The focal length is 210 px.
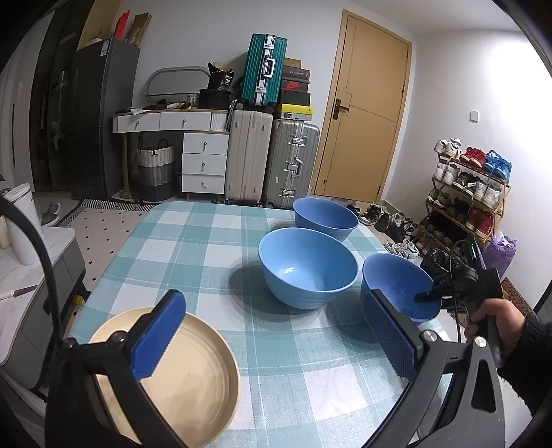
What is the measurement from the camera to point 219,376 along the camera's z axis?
0.654 ft

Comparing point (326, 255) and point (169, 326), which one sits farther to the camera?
point (326, 255)

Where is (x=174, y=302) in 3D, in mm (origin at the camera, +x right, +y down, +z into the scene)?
(-51, 38, 95)

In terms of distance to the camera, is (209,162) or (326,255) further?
(209,162)

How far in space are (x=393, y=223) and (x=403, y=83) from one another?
1.648 m

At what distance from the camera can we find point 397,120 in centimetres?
187.7

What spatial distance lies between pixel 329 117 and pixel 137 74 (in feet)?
6.459

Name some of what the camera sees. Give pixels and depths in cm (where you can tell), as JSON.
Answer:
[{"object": "checked table", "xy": [193, 247], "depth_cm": 43.8}, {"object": "shoe rack", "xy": [466, 192]}, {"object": "cream plate", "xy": [186, 375], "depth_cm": 19.3}]

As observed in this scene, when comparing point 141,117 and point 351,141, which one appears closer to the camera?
point 141,117

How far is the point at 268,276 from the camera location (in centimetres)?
29.7

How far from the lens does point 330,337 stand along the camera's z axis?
294mm

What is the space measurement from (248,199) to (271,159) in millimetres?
364

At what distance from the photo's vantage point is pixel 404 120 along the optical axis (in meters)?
1.866

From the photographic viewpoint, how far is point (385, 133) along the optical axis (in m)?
1.958

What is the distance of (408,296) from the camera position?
34.4 centimetres

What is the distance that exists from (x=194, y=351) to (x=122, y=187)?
1999mm

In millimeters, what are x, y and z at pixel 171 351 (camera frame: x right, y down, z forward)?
(-130, 157, 215)

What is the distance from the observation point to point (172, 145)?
167.4 cm
